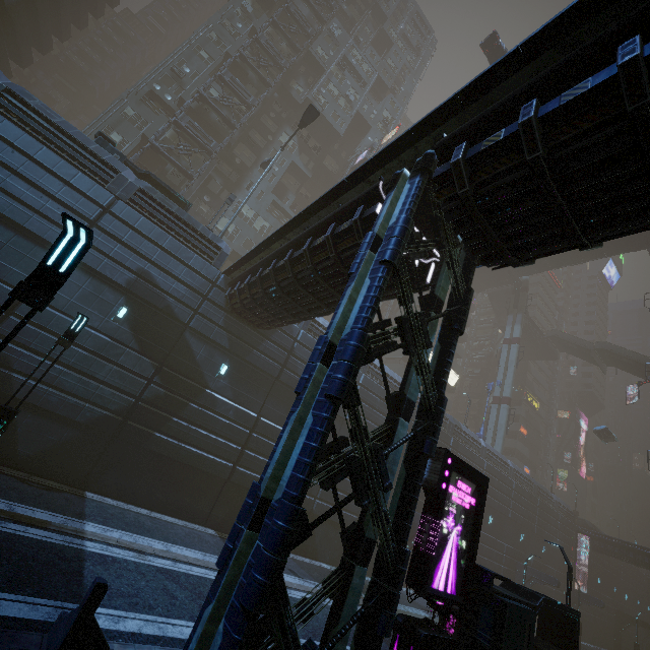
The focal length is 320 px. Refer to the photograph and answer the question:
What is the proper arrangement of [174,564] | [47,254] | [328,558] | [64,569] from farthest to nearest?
[328,558] > [174,564] > [64,569] > [47,254]

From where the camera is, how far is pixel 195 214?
32375 mm

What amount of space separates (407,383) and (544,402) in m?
69.9

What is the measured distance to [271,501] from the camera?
213 inches

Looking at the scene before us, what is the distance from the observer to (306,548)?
64.4 ft

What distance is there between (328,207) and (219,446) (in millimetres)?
13367

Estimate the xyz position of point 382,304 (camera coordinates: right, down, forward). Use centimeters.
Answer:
(984, -357, 5575)

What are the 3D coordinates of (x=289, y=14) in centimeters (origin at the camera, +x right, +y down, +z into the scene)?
(-431, -3813, 3994)

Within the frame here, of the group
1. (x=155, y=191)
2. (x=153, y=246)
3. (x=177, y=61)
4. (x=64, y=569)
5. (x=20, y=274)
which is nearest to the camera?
(x=64, y=569)

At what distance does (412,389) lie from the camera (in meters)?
7.82

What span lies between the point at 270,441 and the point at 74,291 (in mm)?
12448

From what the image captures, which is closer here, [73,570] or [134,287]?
[73,570]

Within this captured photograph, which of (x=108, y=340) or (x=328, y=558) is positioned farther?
(x=328, y=558)

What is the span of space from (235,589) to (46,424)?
1364cm

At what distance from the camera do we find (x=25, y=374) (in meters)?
13.2

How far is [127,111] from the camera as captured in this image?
98.3ft

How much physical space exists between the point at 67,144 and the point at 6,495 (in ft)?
49.4

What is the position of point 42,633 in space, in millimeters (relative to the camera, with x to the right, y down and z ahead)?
(-5052, 5505, 5805)

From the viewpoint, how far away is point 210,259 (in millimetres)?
18766

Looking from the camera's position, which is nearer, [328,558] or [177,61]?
[328,558]

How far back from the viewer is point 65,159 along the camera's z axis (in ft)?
50.2

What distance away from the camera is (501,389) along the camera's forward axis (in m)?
42.9

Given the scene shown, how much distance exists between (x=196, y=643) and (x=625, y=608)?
7399 centimetres
